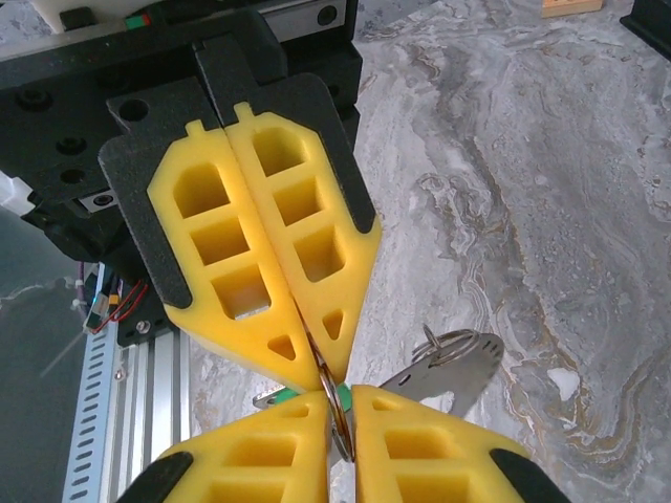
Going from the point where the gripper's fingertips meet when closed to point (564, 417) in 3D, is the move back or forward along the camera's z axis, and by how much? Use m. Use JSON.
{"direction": "forward", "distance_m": 0.173}

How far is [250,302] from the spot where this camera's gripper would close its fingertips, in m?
0.032

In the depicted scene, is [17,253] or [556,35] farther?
[17,253]

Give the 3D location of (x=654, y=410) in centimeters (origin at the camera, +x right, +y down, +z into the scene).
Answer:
(19.8, 9.9, 25.2)

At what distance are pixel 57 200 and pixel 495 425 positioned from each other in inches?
11.05

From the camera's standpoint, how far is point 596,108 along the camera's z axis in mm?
387

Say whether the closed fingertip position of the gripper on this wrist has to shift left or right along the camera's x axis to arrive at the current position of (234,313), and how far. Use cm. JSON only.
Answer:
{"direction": "left", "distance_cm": 2.6}

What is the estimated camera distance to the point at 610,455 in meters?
0.248

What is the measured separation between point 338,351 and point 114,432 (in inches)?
14.87

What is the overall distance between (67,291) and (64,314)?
1.31 inches

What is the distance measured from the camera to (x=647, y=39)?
40.7cm

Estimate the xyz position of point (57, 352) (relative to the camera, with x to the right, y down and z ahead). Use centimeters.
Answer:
(-31.5, 11.3, 45.6)

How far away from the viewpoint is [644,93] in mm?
378

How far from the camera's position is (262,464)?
0.073 metres

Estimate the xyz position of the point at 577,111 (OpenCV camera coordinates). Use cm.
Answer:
(23.3, -13.6, 39.3)

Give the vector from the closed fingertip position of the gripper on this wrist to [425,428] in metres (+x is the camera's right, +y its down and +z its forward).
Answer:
(0.014, -0.005, -0.022)

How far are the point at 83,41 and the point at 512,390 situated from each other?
0.988ft

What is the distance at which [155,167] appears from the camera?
86 mm

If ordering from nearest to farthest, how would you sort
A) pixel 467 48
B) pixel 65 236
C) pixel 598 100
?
pixel 65 236 < pixel 598 100 < pixel 467 48

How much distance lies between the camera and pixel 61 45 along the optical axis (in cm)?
9.0

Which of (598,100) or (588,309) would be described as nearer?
(588,309)

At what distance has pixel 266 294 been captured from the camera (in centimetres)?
9.9

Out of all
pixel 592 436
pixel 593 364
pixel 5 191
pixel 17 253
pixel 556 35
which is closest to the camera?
pixel 592 436

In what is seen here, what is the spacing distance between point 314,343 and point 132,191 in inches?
1.96

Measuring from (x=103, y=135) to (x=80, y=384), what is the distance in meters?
0.415

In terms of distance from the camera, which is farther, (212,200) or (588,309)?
(588,309)

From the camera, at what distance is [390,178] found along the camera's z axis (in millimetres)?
427
